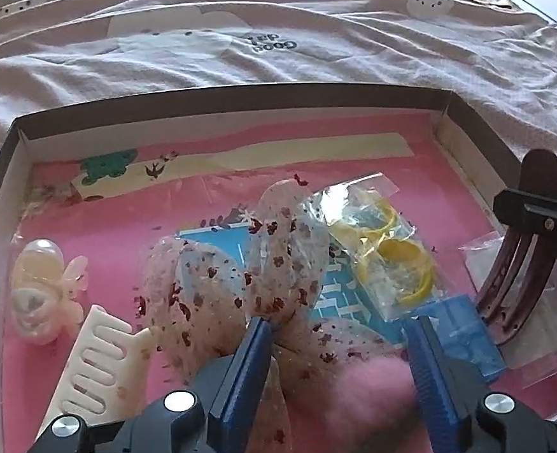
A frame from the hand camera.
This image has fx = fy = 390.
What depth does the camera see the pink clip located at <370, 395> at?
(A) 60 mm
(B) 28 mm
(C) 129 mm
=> (C)
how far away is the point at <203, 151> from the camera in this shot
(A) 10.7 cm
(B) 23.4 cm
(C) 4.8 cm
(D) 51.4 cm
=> (B)
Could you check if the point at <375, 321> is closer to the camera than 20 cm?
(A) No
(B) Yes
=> (B)
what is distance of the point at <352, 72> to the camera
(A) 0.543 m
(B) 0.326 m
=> (B)
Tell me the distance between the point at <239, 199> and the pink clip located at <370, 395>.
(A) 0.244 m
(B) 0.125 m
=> (B)
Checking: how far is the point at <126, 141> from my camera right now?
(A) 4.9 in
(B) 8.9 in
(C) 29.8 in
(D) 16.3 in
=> (B)
